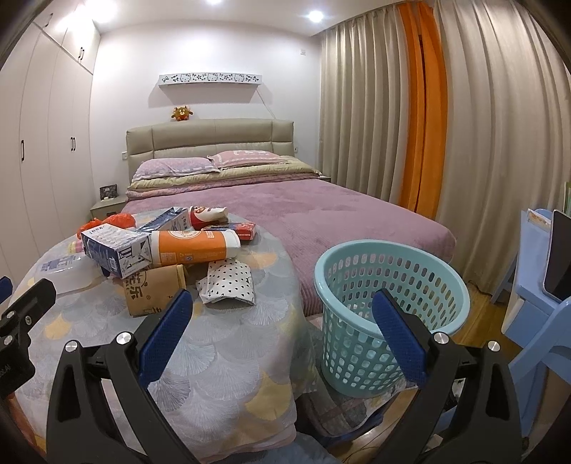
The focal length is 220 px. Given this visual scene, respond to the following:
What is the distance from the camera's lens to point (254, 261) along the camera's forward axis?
329mm

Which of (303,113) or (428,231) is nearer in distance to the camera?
(428,231)

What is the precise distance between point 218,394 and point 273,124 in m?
2.65

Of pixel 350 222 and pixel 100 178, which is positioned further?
pixel 100 178

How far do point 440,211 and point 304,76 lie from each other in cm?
239.5

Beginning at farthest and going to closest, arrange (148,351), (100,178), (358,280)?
(100,178), (358,280), (148,351)

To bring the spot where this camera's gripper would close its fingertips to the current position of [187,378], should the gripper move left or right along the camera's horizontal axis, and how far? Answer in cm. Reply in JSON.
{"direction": "left", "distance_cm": 8.7}

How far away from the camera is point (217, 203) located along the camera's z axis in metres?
1.25

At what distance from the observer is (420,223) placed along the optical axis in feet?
3.46

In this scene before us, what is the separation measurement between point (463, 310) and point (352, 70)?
267.8cm

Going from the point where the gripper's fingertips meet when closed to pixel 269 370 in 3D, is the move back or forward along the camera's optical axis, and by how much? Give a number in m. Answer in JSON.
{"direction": "forward", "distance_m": 0.039}

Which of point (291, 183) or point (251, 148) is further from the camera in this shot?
point (251, 148)

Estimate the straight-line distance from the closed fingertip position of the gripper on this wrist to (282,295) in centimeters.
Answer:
14.0

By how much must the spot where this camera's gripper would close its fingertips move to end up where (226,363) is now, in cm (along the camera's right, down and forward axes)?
(-5.5, 8.3, 3.9)

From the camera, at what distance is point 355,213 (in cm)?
114.3

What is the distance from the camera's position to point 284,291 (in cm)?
26.9

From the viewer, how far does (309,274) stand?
63.0cm

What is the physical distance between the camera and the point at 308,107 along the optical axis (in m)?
2.64

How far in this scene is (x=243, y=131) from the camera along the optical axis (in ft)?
7.34

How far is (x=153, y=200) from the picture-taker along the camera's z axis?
136.2 cm

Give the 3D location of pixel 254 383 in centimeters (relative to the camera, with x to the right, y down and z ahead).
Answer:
(-2.6, 12.9, 15.3)

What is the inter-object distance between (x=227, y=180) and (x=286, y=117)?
1.45m

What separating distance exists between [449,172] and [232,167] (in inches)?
72.32

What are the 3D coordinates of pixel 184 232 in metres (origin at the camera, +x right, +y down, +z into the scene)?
(-0.127, 0.001, 0.254)

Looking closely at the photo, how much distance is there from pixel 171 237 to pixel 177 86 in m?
2.53

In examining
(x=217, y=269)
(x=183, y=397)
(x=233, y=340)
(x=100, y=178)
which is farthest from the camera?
(x=100, y=178)

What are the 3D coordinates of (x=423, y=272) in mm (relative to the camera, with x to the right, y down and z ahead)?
(280, 83, 378)
